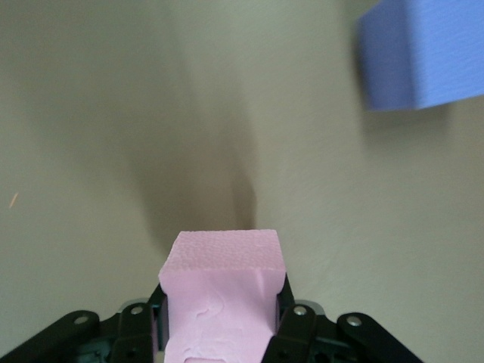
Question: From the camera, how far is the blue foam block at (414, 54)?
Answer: 0.137 m

